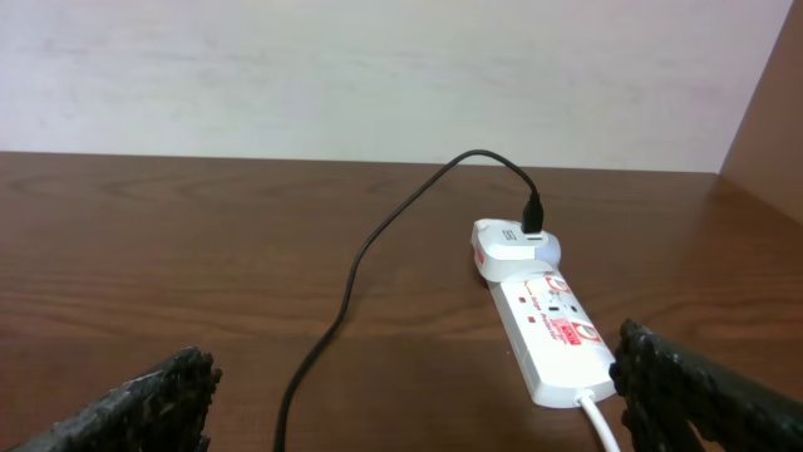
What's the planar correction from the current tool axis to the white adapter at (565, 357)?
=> Right by 0.114 m, down by 0.127 m
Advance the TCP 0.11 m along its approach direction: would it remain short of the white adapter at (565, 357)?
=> Yes
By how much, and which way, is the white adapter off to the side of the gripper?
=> Right by 0.114 m
